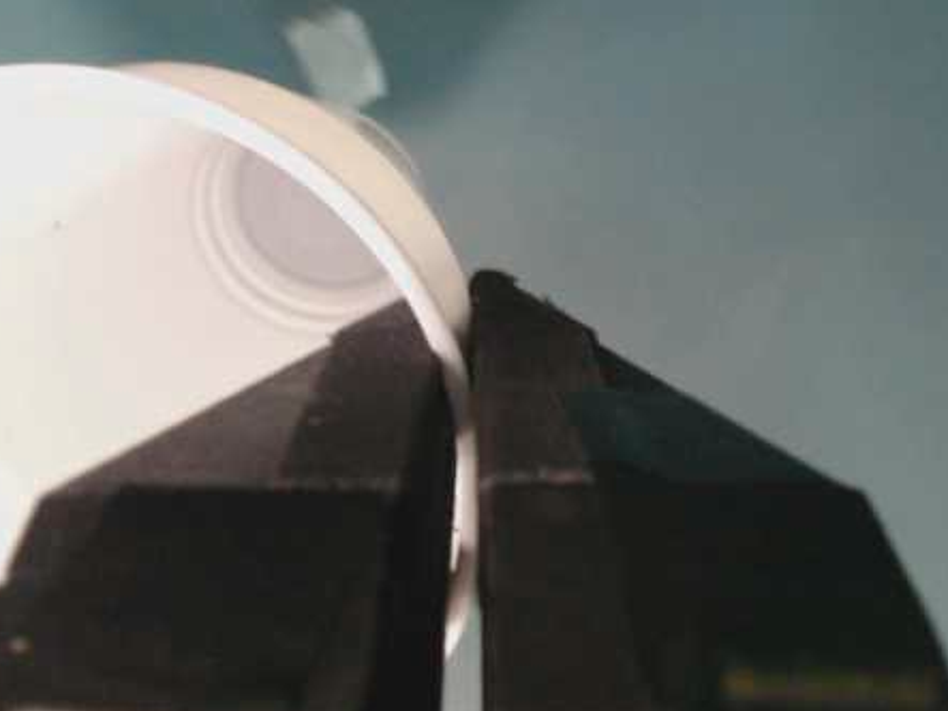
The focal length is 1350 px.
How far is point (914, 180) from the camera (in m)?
0.23
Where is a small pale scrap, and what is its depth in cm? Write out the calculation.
Position in the image: (330, 41)
Edges: (317, 14), (363, 106)
Size in the image = √((363 - 317)² + (106 - 14)²) = 103 px
Physical size ≈ 1.7 cm
Distance from the camera = focal length · physical size / size in the image = 1350 · 1.7 / 103 = 22.3 cm
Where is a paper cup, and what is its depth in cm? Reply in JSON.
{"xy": [58, 238], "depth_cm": 15.1}
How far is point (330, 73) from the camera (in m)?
0.23
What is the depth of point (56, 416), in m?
0.15
